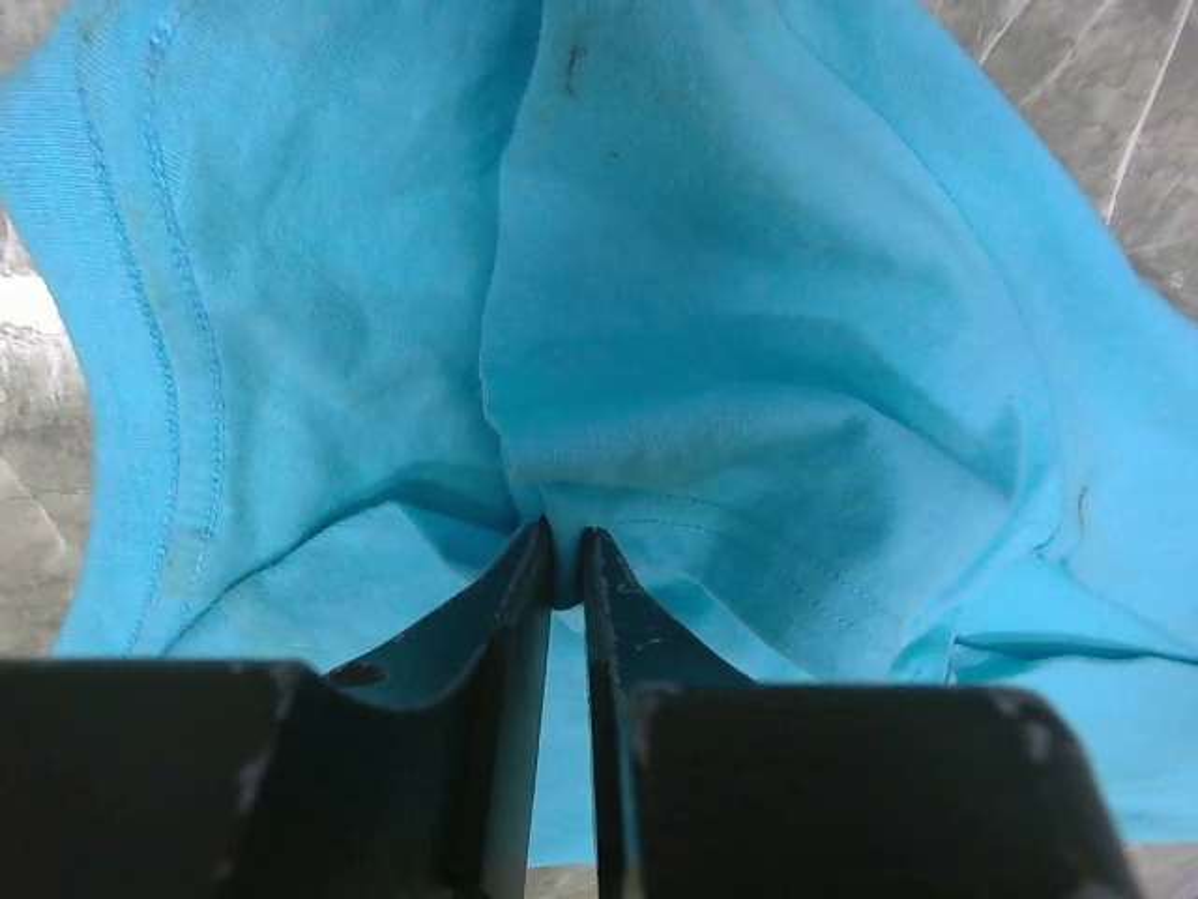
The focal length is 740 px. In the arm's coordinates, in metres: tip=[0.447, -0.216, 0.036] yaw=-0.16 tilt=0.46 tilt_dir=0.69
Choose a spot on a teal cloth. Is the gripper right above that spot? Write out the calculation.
Teal cloth: at (721, 281)
Going straight down, the gripper lands at: (555, 515)
Gap right in the picture ≈ 0.037 m
Gap up in the picture ≈ 0.046 m
Picture right, in the arm's axes = (cos(yaw), sin(yaw)) = (cos(-0.16), sin(-0.16)) = (0.987, -0.159)
Picture up, in the arm's axes = (-sin(yaw), cos(yaw)) = (0.159, 0.987)
Move = gap right * picture right + gap up * picture up = 0.037 * (0.987, -0.159) + 0.046 * (0.159, 0.987) = (0.044, 0.040) m
Target = tip + move = (0.447, -0.216) + (0.044, 0.040) = (0.491, -0.176) m
Distance to move = sqrt(0.044^2 + 0.040^2) = 0.059 m
Lined up (within 0.02 m)? 0.059 >= 0.02, so no
